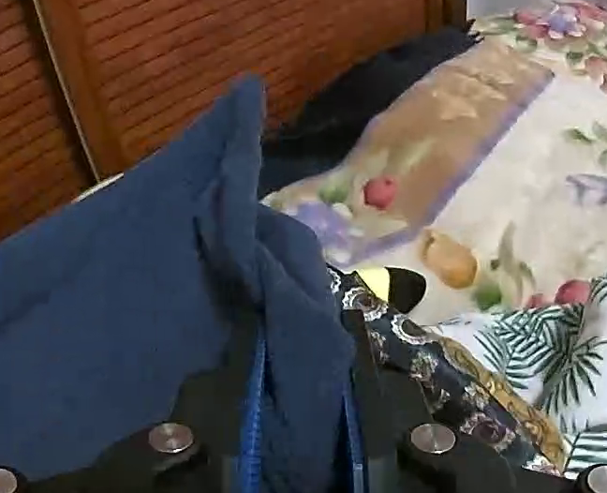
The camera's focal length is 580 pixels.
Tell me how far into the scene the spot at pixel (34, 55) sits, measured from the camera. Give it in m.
That's 0.608 m.
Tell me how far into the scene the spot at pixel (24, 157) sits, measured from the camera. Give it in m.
That's 0.662 m.
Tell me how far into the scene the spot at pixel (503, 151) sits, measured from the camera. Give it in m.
That's 0.733 m.
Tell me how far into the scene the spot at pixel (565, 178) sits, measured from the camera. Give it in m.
That's 0.721 m.
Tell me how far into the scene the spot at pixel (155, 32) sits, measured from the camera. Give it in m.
That's 0.707 m.
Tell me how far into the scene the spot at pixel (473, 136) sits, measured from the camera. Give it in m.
That's 0.750 m.
